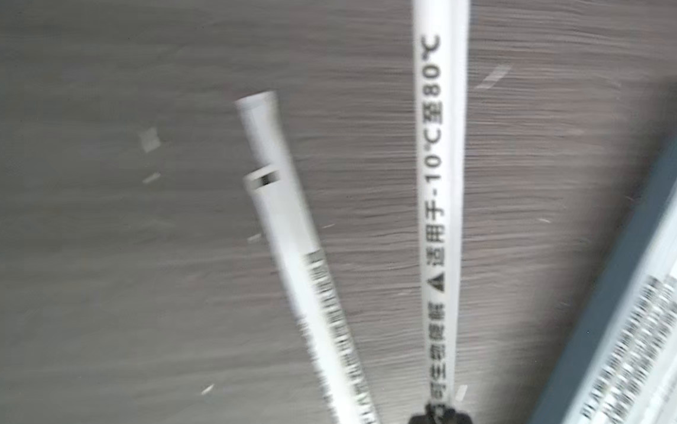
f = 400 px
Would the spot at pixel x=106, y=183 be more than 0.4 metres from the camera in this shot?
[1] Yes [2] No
2
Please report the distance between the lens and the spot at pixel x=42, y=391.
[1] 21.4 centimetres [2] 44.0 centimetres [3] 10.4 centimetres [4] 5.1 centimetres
1
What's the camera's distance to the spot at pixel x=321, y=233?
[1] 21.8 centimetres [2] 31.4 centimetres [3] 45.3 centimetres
1
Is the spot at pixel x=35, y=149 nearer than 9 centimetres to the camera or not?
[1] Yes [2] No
2
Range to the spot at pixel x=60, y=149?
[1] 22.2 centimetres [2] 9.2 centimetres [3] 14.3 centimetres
1
